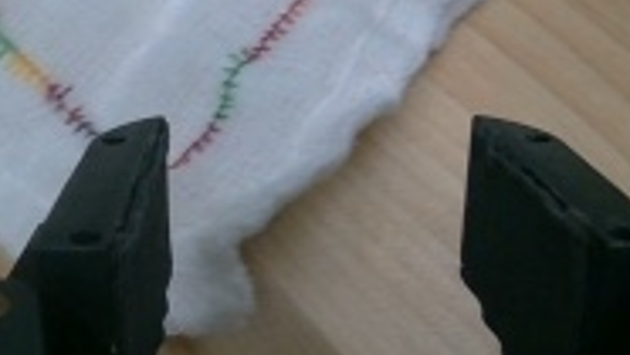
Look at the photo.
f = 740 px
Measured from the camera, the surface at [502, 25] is 6.9 inches away.
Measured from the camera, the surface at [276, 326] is 5.3 inches away.
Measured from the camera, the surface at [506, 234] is 3.5 inches away.
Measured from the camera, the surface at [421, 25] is 6.6 inches away.
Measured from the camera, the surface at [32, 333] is 2.4 inches away.
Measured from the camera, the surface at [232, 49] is 6.0 inches away.
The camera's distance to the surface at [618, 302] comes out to 2.9 inches.
